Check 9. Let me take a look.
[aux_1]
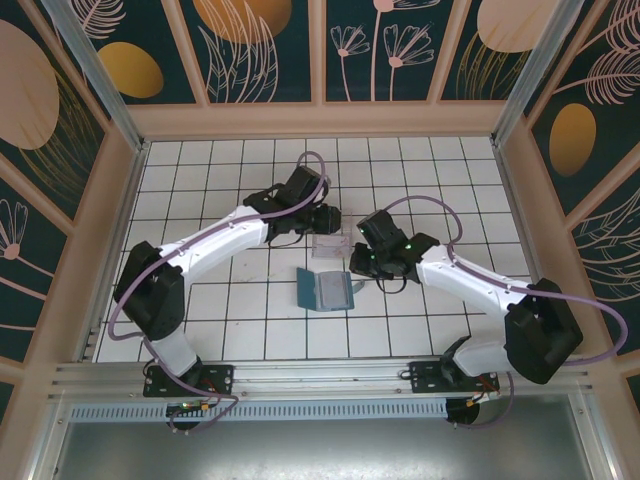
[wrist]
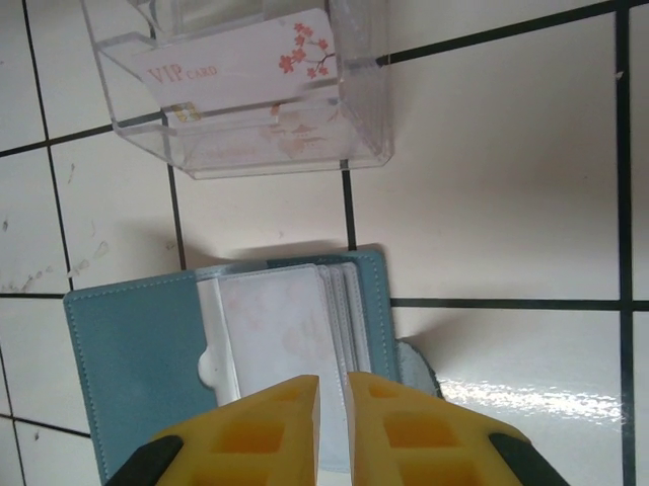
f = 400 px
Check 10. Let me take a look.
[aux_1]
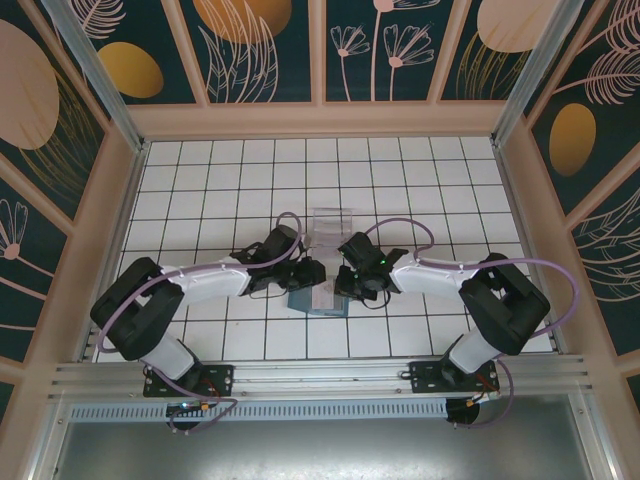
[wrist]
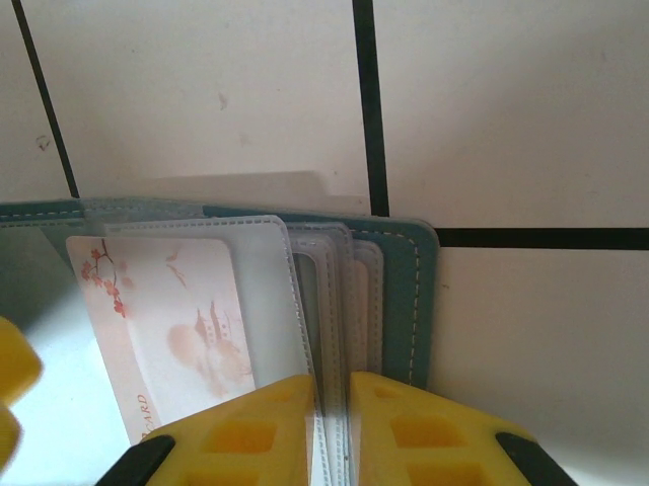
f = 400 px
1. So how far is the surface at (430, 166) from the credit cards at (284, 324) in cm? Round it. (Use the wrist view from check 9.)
About 9 cm.
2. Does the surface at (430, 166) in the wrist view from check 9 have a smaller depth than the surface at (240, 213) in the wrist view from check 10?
No.
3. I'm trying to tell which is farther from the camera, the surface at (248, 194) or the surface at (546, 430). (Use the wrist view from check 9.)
The surface at (248, 194).
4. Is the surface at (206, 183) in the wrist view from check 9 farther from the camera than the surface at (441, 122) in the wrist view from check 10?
Yes.
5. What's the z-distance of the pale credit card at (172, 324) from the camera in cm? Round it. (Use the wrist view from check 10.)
About 10 cm.
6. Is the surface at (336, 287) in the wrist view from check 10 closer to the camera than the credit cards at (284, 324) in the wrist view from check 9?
Yes.
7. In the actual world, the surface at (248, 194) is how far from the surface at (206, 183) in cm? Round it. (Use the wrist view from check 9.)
About 3 cm.
